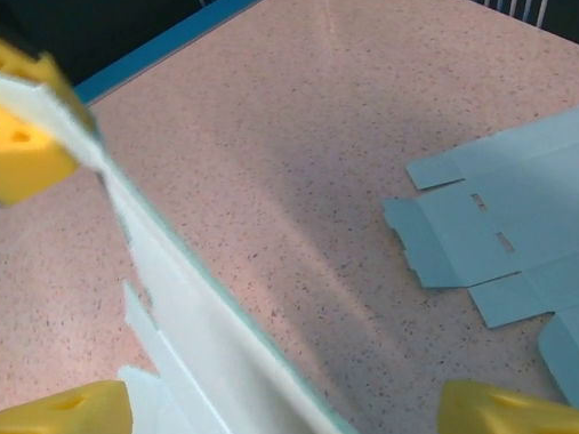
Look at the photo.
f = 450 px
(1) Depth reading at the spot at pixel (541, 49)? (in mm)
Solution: 489 mm
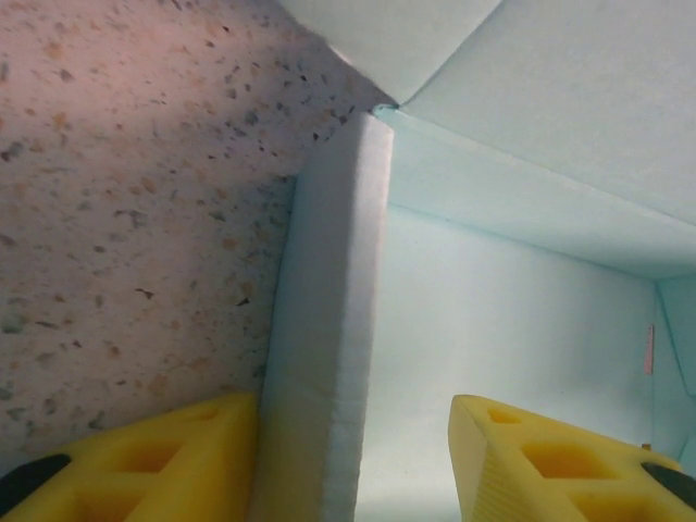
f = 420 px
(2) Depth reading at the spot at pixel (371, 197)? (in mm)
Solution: 76 mm
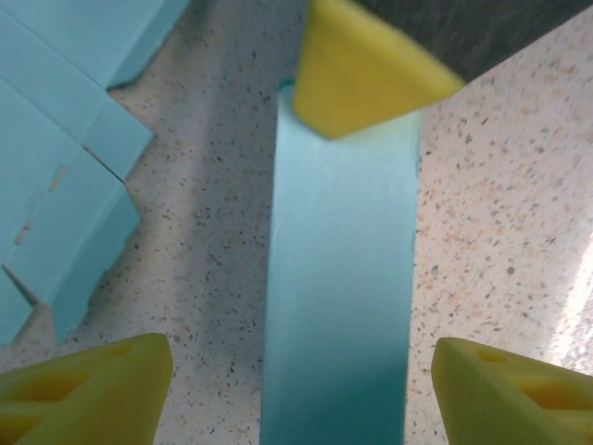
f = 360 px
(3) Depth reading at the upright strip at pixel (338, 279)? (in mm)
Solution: 94 mm
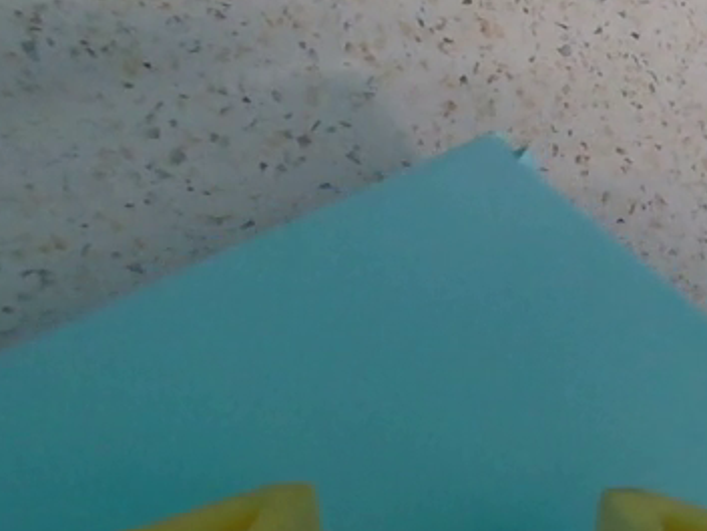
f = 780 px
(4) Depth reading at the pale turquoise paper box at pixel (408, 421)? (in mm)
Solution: 117 mm
